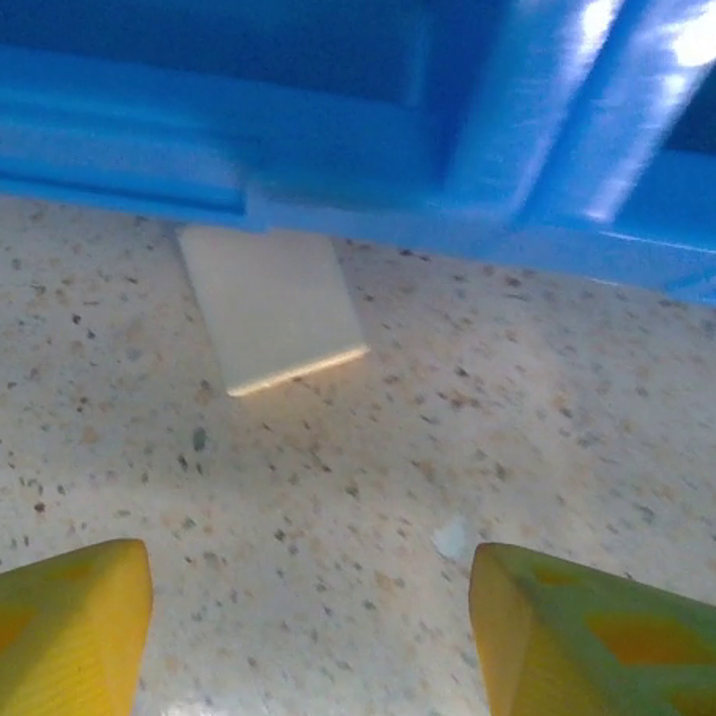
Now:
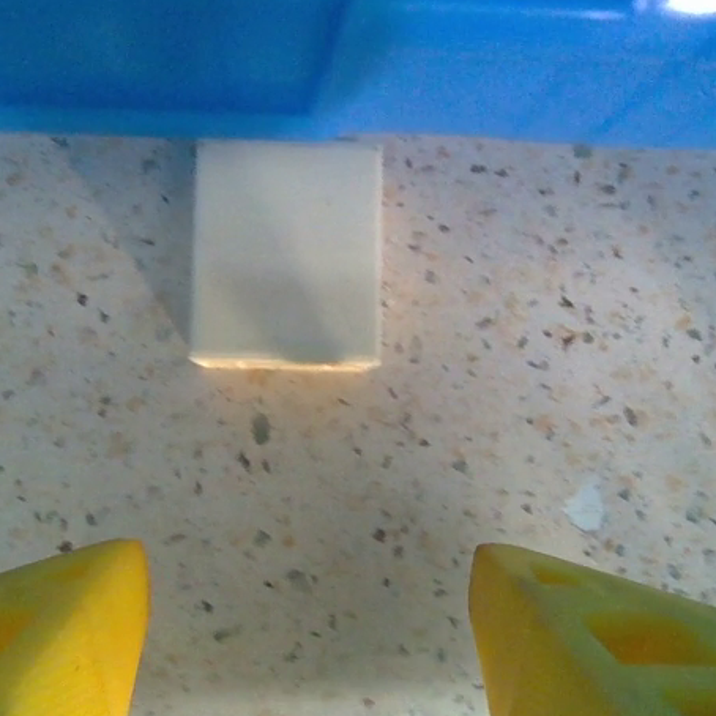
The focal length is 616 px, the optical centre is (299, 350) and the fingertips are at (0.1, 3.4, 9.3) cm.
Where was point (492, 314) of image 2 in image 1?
[398, 373]
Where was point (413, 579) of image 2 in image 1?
[301, 573]
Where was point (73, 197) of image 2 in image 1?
[79, 238]
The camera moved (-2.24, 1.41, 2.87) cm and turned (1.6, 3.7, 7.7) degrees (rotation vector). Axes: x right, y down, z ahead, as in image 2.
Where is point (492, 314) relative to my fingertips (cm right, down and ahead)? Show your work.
Match in image 1: (398, 373)
Lens distortion: small
Without the rotation = (398, 373) rotated by (-1.6, -3.7, -7.7) degrees = (361, 379)
Parallax in x = 361 - 492 = -131 px
Pixels from centre = 361 - 299 = 62 px
Depth = (focal length * move right - pixels from centre * move ahead) / parallax = (616 * (-2.24) - 62 * 2.87) / (-131) = (-1379.84 - 177.94) / (-131) = -1557.78 / (-131) = 11.9 cm
Right of the camera = (x - centre x) * depth / focal length = (492 - 299) * 11.9 / 616 = 3.7 cm
Down from the camera = (y - centre y) * depth / focal length = (314 - 350) * 11.9 / 616 = -0.7 cm
From the fingertips = (right, down, depth) - fingertips = (3.7, -0.7, 11.9) - (0.1, 3.4, 9.3) = (3.6, -4.1, 2.6) cm
Between the fingers? no
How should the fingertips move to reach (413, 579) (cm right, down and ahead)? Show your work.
Match in image 1: (301, 573)
Lens distortion: small
Without the rotation = (301, 573) rotated by (-1.6, -3.7, -7.7) degrees = (292, 593)
Parallax in x = 292 - 413 = -121 px
Pixels from centre = 292 - 299 = -7 px
Depth = (focal length * move right - pixels from centre * move ahead) / parallax = (616 * (-2.24) - (-7) * 2.87) / (-121) = (-1379.84 - (-20.09)) / (-121) = -1359.75 / (-121) = 11.2 cm
Right of the camera = (x - centre x) * depth / focal length = (413 - 299) * 11.2 / 616 = 2.1 cm
Down from the camera = (y - centre y) * depth / focal length = (579 - 350) * 11.2 / 616 = 4.2 cm
From the fingertips = (right, down, depth) - fingertips = (2.1, 4.2, 11.2) - (0.1, 3.4, 9.3) = (2.0, 0.8, 1.9) cm
Between the fingers? maybe
